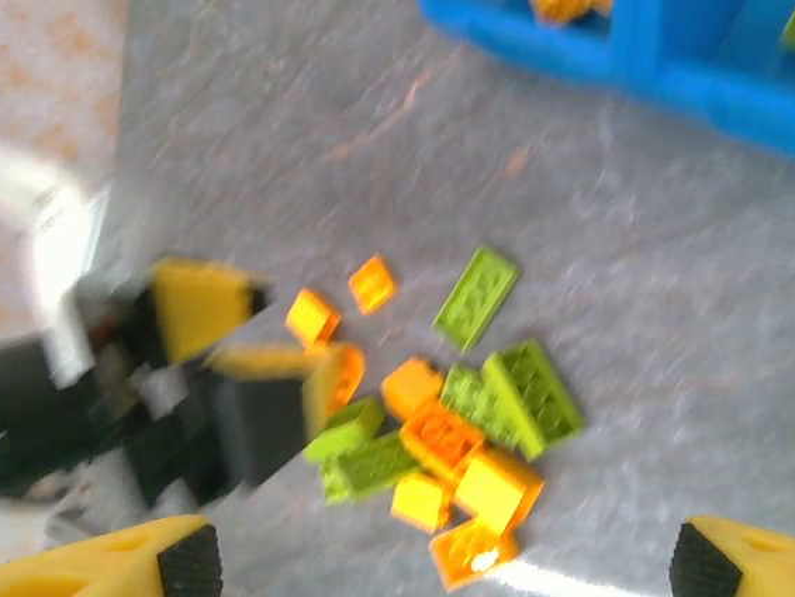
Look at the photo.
Input: To reach the blue bin @ [792, 109], which way would the lime green brick @ [358, 421] need to slide across the image, right or left?
Output: right
Input: With the blue bin @ [792, 109] as the destination, does the lime green brick @ [358, 421] travel closer to the camera or farther from the camera?
Output: closer
Input: which way does the lime green brick @ [358, 421] move in the image to get to the blue bin @ [792, 109], up or down?
Output: up
